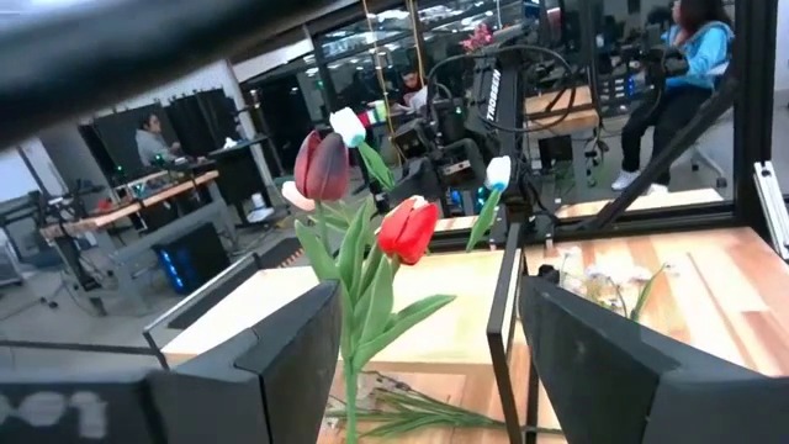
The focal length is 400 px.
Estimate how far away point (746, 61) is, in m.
0.560
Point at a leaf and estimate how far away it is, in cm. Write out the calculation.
Location: (417, 312)
Opposite edges: (354, 360), (440, 295)
Size in pixels = √((440 − 354)² + (360 − 295)²) = 108 px
Actual size ≈ 7.7 cm
Distance = focal length × actual size ÷ size in pixels = 400 × 7.7 ÷ 108 = 28.5 cm
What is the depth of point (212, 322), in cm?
50.4
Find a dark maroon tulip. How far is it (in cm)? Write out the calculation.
Location: (322, 170)
Opposite edges: (321, 141), (321, 200)
Size in pixels = 200 − 141 = 59 px
Actual size ≈ 4.0 cm
Distance = focal length × actual size ÷ size in pixels = 400 × 4.0 ÷ 59 = 27.1 cm
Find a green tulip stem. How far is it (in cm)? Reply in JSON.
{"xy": [318, 205], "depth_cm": 26.3}
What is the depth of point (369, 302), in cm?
27.6
